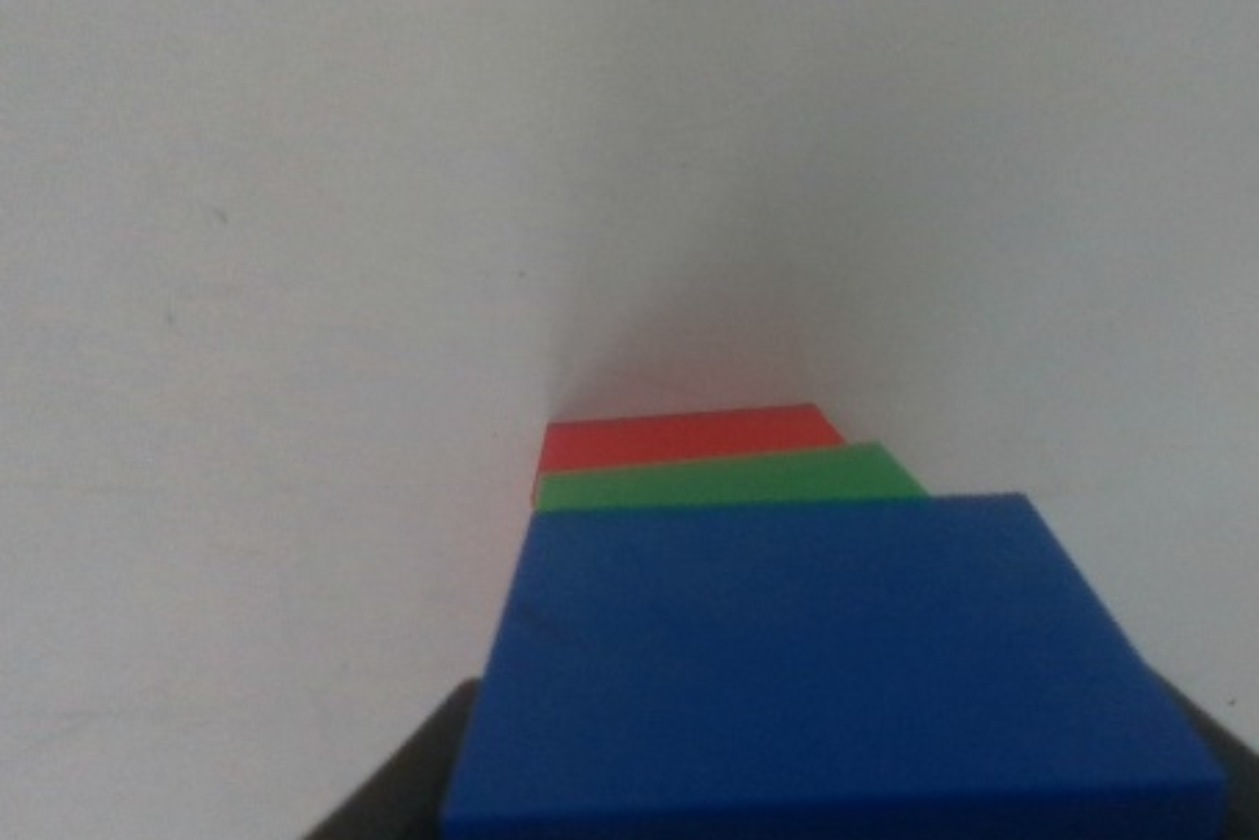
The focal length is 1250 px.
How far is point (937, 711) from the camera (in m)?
0.106
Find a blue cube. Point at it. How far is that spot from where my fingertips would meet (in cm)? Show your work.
Where the fingertips would meet: at (813, 777), depth: about 11.9 cm
Blue cube: at (829, 700), depth: about 10.7 cm
Forward = object depth - fingertip depth = 10.7 - 11.9 = -1.2 cm
Right of the fingertips: about 0.1 cm
Down from the fingertips: about -1.0 cm
Straight-line distance = sqrt(forward^2 + right^2 + down^2) = sqrt((-1.2)^2 + 0.1^2 + (-1.0)^2) = 1.6 cm
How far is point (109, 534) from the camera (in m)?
0.226
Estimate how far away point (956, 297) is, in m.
0.246
